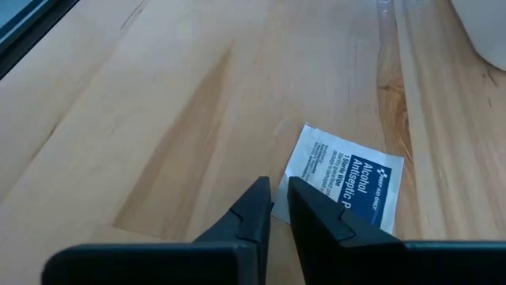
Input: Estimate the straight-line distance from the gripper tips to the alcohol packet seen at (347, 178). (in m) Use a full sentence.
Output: Measured at the fingertips, my distance to the alcohol packet seen at (347, 178) is 0.026 m.
